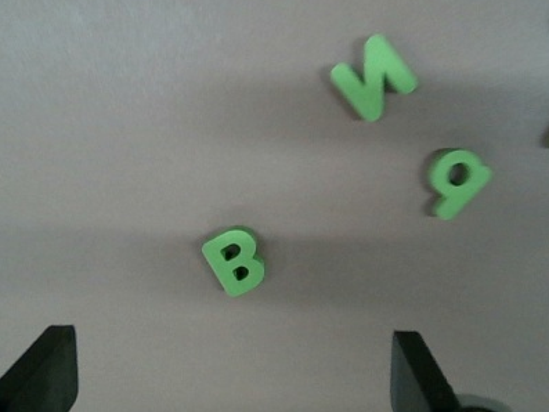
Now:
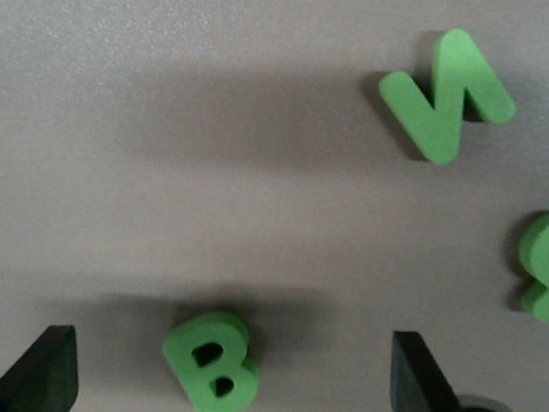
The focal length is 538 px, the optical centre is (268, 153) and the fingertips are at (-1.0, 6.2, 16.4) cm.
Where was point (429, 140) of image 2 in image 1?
[364, 107]
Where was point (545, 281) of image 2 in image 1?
[445, 193]
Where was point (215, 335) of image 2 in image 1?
[235, 238]
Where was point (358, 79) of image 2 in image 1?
[317, 70]
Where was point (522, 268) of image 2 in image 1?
[430, 187]
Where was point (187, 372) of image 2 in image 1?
[218, 264]
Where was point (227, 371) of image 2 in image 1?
[243, 262]
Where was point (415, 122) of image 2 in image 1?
[354, 96]
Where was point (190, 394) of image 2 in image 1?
[220, 279]
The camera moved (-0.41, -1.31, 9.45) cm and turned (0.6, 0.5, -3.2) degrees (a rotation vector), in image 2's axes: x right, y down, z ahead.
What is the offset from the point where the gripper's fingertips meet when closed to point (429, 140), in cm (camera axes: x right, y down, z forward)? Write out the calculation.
Match in image 1: (364, 107)
Lens distortion: small
Without the rotation = (364, 107) rotated by (-0.6, -0.5, 3.2) degrees = (361, 118)
Parallax in x = 361 - 429 = -68 px
Pixels from centre = 361 - 268 = 93 px
Depth = (focal length · move right - pixels from centre · move ahead) / parallax = (538 · (-0.41) - 93 · 9.45) / (-68) = (-220.58 - 878.85) / (-68) = -1099.43 / (-68) = 16.2 cm
Right of the camera = (x - centre x) · depth / focal length = (429 - 268) · 16.2 / 538 = 4.8 cm
Down from the camera = (y - centre y) · depth / focal length = (140 - 153) · 16.2 / 538 = -0.4 cm
Offset = (right, down, depth) - fingertips = (4.8, -0.4, 16.2) - (-1.0, 6.2, 16.4) = (5.8, -6.6, -0.2) cm
Between the fingers? no
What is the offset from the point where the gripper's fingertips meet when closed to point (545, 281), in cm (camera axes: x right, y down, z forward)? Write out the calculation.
Match in image 1: (445, 193)
Lens distortion: small
Without the rotation = (445, 193) rotated by (-0.6, -0.5, 3.2) degrees = (437, 208)
Parallax in x = 437 - 545 = -108 px
Pixels from centre = 437 - 268 = 169 px
Depth = (focal length · move right - pixels from centre · move ahead) / parallax = (538 · (-0.41) - 169 · 9.45) / (-108) = (-220.58 - 1597.05) / (-108) = -1817.63 / (-108) = 16.8 cm
Right of the camera = (x - centre x) · depth / focal length = (545 - 268) · 16.8 / 538 = 8.6 cm
Down from the camera = (y - centre y) · depth / focal length = (281 - 153) · 16.8 / 538 = 4.0 cm
Offset = (right, down, depth) - fingertips = (8.6, 4.0, 16.8) - (-1.0, 6.2, 16.4) = (9.6, -2.2, 0.4) cm
Between the fingers? no
